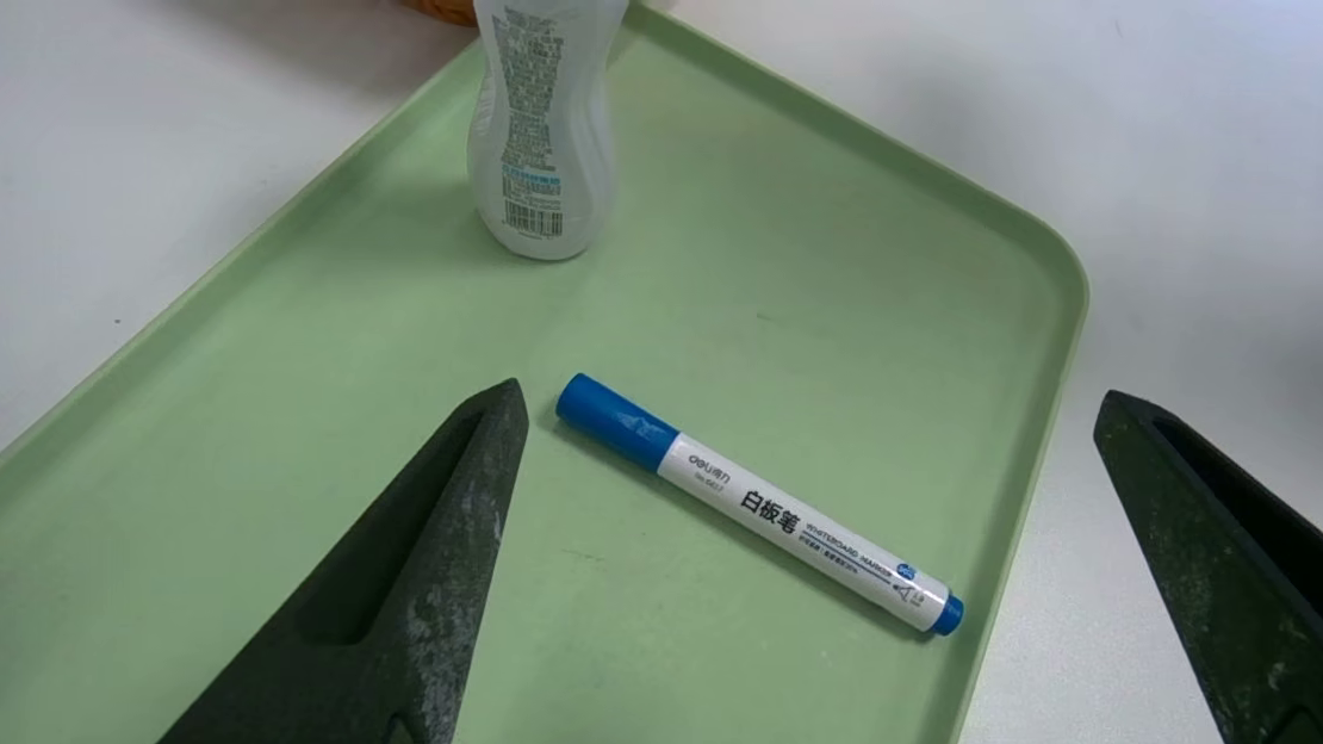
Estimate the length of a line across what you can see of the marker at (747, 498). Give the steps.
True size ~ 14.5 cm
Edges: (563, 390), (958, 623)
Size in the image = sqrt((958 - 563)**2 + (623 - 390)**2) = 459 px
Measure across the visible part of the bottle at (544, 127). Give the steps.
True size ~ 4.1 cm
Edges: (472, 123), (609, 131)
Size in the image = sqrt((609 - 472)**2 + (131 - 123)**2) = 137 px
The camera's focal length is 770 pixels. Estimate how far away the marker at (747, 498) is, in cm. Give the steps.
Distance from the camera = focal length * true size / size in the image = 770 * 14.5 / 459 = 24.3 cm
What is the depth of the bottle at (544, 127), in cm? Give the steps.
Distance from the camera = focal length * true size / size in the image = 770 * 4.1 / 137 = 23.0 cm
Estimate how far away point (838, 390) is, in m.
0.28
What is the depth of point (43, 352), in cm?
22.8
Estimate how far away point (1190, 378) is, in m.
0.33
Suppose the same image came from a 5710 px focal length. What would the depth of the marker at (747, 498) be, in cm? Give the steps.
Distance from the camera = focal length * true size / size in the image = 5710 * 14.5 / 459 = 180.4 cm
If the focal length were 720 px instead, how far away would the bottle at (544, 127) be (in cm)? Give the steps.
Distance from the camera = focal length * true size / size in the image = 720 * 4.1 / 137 = 21.5 cm
